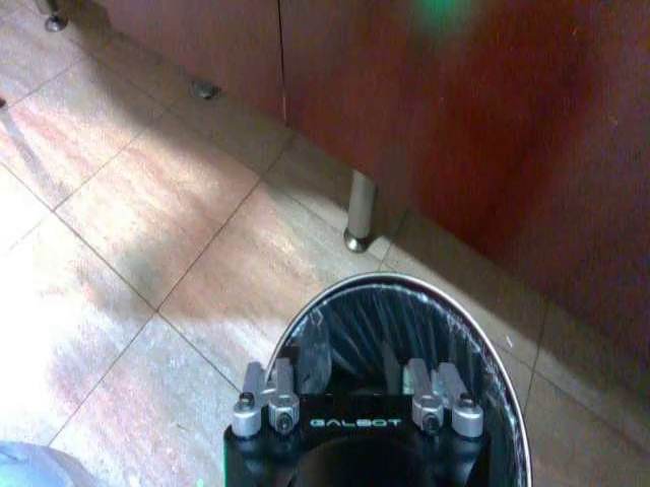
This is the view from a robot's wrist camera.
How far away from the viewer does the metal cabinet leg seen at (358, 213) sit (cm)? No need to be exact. 67 centimetres
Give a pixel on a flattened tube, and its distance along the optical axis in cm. This image doesn't seem to have a flattened tube in it.
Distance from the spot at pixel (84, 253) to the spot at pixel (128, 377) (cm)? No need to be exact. 25 centimetres
